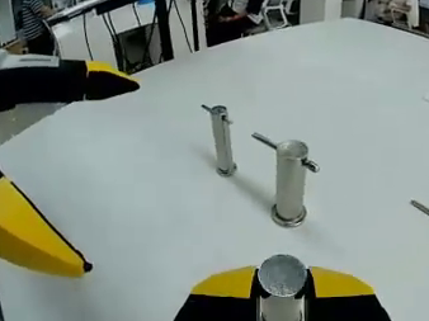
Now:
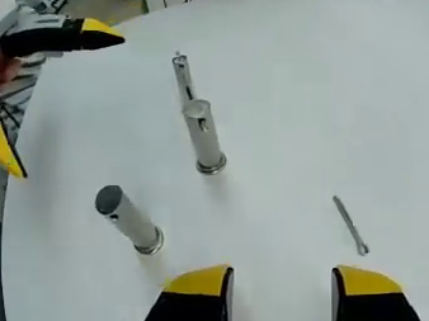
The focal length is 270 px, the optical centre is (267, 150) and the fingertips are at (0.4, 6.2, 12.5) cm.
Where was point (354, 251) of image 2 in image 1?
out of view
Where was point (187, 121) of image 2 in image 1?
[280, 165]
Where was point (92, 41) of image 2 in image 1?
[97, 88]
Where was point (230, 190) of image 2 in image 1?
[323, 232]
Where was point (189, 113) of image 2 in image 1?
[289, 155]
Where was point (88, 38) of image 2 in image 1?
[94, 84]
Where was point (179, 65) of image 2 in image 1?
[220, 116]
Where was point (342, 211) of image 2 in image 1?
[422, 209]
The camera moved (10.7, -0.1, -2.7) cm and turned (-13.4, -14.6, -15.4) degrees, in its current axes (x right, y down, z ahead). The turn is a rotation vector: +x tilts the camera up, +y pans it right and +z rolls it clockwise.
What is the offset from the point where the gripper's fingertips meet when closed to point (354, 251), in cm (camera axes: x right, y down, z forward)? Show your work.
In image 1: out of view, so can't triangulate
Depth ≈ 17.9 cm
Right of the camera ≈ 6.3 cm
Down from the camera ≈ 7.3 cm
From the fingertips = (right, down, depth) - fingertips = (6.3, 7.3, 17.9) - (0.4, 6.2, 12.5) = (5.9, 1.1, 5.4) cm
Between the fingers? no
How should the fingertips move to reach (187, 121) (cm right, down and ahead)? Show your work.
In image 1: (280, 165)
Lens distortion: small
Corrected for the turn = (280, 165) rotated by (13.4, 14.6, 15.4) degrees = (355, 114)
Parallax in x = 355 - 187 = 168 px
Pixels from centre = 355 - 267 = 88 px
Depth = (focal length × move right - pixels from centre × move ahead) / parallax = (270 × 10.7 - 88 × (-2.7)) / 168 = (2889 - (-237.6)) / 168 = 3126.6 / 168 = 18.6 cm
Right of the camera ≈ -5.8 cm
Down from the camera ≈ -2.1 cm
From the fingertips = (right, down, depth) - fingertips = (-5.8, -2.1, 18.6) - (0.4, 6.2, 12.5) = (-6.2, -8.3, 6.1) cm
Between the fingers? no
